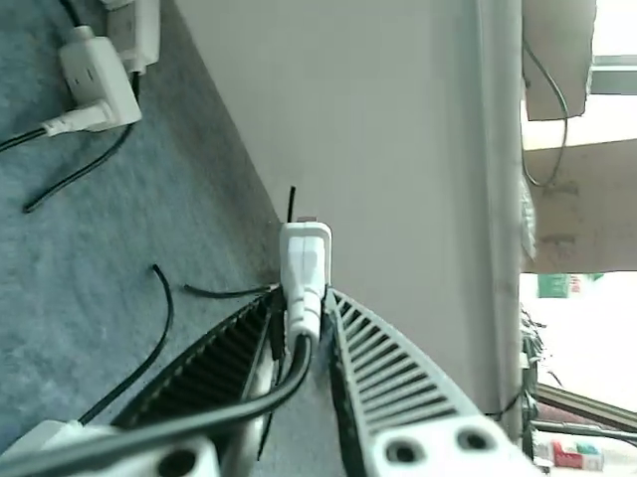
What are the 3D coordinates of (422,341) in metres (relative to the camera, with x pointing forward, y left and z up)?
(0.680, -0.157, -0.154)

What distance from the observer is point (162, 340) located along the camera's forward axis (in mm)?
318

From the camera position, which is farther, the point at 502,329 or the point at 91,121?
the point at 502,329

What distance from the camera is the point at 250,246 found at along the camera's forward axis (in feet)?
1.527

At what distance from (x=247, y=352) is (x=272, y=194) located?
42.3 centimetres

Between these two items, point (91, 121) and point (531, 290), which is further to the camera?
point (531, 290)

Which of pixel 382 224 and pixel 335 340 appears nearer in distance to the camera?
pixel 335 340

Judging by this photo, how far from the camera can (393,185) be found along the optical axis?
1.576ft

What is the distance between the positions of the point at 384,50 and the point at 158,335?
291mm

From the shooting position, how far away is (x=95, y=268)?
0.271 meters

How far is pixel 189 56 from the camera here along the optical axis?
0.402m

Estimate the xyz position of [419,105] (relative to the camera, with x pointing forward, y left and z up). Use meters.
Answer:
(0.412, -0.092, 0.123)

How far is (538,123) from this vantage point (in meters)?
0.484

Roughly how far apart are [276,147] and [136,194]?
0.617ft

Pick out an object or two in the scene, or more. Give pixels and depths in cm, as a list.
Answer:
- white two-prong plug (303, 260): 13.3 cm

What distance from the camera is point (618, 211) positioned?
492 millimetres

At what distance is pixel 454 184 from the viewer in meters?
0.466

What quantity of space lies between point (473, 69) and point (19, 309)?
363 millimetres
